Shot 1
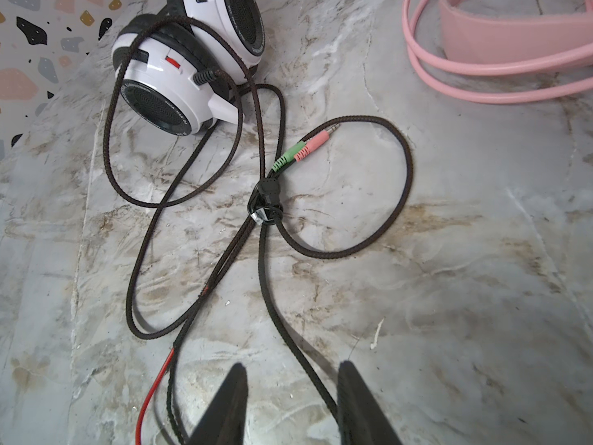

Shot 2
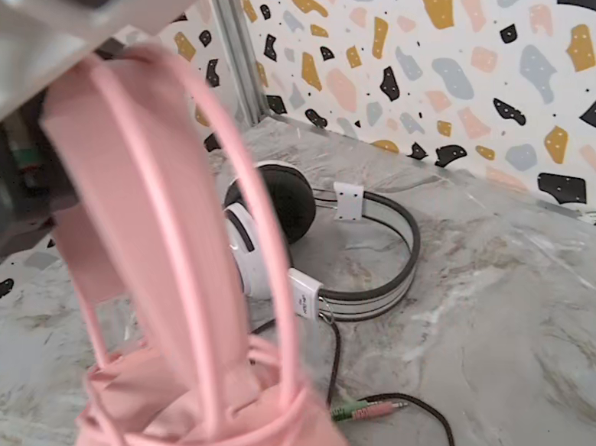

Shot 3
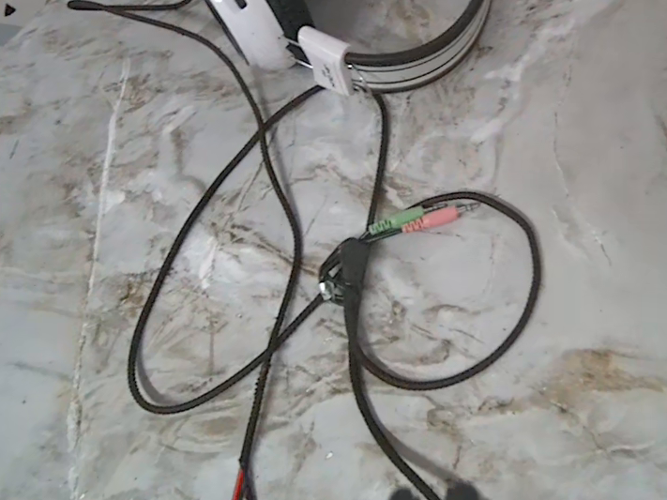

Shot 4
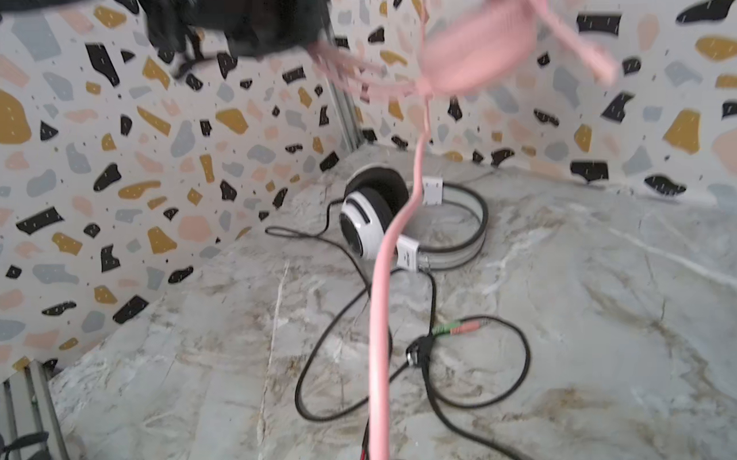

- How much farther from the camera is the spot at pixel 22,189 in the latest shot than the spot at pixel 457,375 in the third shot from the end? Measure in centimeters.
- 16 centimetres.
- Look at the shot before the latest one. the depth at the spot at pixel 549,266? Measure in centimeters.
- 34 centimetres.
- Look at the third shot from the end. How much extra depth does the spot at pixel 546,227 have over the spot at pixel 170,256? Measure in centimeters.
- 38 centimetres.
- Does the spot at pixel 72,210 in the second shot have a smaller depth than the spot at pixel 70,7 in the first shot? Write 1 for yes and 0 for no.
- 1
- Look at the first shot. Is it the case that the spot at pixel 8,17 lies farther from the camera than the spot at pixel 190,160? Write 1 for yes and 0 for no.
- 1
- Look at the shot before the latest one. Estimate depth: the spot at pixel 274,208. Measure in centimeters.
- 44 centimetres.
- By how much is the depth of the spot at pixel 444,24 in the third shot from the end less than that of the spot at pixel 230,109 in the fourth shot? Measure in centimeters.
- 17 centimetres.
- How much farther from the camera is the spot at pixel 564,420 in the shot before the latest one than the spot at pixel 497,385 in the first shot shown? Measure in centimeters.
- 17 centimetres.
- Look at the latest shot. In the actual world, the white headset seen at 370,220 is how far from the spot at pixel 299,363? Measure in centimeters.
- 19 centimetres.
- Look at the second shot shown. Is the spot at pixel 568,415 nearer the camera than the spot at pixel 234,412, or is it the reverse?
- The spot at pixel 234,412.
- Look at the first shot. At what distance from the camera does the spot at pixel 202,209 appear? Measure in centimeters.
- 25 centimetres.
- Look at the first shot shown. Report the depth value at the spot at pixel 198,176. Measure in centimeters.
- 27 centimetres.
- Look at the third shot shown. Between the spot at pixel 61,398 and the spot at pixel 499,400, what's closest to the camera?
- The spot at pixel 499,400.
